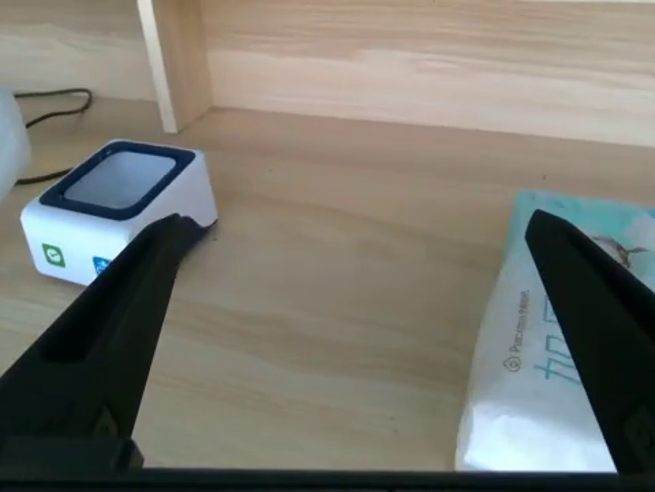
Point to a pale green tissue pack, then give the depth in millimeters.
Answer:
[519,369], 199 millimeters

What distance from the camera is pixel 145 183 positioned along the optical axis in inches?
12.14

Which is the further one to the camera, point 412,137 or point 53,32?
point 53,32

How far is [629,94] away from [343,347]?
42.9 cm

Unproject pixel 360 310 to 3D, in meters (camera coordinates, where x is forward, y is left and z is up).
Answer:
(0.302, -0.023, -0.044)

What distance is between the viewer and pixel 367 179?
444 millimetres

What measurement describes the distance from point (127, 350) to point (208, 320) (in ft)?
0.703

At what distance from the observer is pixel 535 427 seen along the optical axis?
0.584 ft

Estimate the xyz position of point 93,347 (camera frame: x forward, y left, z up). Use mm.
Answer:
(77, 41, -18)

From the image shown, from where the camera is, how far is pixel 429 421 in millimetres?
239

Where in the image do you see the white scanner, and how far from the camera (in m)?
(120, 205), 0.292 m

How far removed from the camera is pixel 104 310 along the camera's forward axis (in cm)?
8.6

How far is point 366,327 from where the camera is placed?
291 mm

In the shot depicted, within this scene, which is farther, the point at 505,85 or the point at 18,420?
the point at 505,85

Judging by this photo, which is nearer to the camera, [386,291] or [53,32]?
[386,291]

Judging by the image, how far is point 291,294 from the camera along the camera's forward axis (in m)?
0.314

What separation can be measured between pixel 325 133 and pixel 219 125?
0.450 ft

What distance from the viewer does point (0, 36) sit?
0.639 meters

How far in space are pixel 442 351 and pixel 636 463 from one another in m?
0.201
